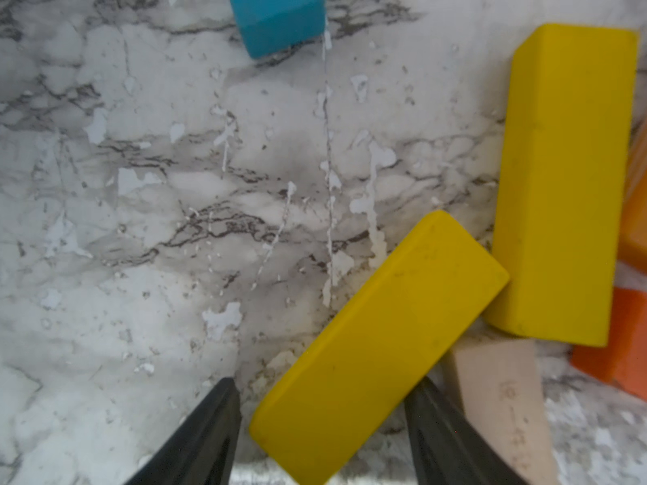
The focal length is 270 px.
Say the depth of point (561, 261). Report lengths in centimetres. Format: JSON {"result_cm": 8.7}
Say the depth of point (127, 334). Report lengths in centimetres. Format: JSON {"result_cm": 10.2}
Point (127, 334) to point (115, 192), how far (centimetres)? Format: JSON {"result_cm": 5.1}
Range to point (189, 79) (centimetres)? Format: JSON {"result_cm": 10.1}
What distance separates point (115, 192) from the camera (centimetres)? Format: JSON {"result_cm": 10.1}
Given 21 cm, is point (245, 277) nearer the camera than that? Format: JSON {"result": true}
